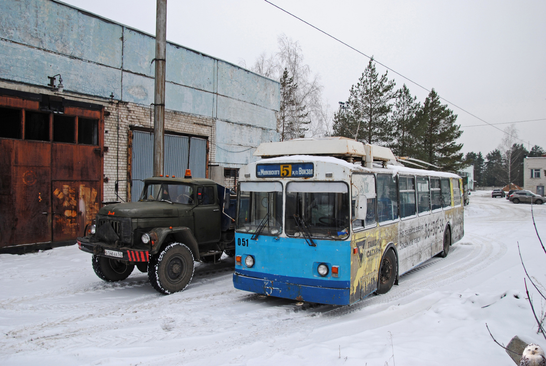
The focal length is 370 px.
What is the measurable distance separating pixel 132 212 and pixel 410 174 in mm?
6060

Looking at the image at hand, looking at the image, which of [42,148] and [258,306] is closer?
[258,306]

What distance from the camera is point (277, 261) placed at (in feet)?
19.7

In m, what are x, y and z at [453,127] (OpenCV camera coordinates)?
(17.05, -5.19, 34.41)

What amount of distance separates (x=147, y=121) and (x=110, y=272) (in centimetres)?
796

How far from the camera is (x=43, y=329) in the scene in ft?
16.9

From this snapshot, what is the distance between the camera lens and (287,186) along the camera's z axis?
235 inches

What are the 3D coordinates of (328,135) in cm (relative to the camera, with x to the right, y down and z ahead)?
(477, -409, 3127)

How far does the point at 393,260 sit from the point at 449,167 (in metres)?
31.9

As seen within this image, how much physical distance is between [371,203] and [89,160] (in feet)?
32.9

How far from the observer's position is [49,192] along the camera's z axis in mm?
11359

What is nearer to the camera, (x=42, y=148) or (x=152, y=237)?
(x=152, y=237)

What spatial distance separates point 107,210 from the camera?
724 centimetres

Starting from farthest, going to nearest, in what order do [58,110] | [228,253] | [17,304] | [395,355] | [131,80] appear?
[131,80] → [58,110] → [228,253] → [17,304] → [395,355]

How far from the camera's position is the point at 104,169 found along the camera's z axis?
42.1 ft

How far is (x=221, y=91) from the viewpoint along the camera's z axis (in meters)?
17.5

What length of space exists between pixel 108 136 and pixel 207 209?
21.8 ft

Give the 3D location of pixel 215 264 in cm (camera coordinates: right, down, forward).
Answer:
(-158, 224, 1005)

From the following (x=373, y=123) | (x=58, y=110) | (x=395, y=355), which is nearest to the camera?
(x=395, y=355)

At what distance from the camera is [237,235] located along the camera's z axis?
21.5 feet

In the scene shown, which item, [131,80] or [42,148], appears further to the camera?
[131,80]

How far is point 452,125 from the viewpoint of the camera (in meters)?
35.0

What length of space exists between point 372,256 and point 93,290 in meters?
5.43
